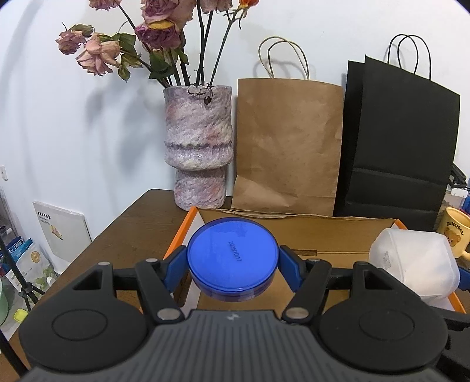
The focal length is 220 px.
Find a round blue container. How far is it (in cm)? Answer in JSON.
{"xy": [232, 254], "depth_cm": 13.9}
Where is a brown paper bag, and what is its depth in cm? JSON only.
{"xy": [289, 122], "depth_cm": 37.2}
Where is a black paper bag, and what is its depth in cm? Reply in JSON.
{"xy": [400, 125], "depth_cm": 28.6}
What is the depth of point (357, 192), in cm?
34.8
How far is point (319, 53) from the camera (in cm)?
35.1
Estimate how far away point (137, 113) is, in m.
0.476
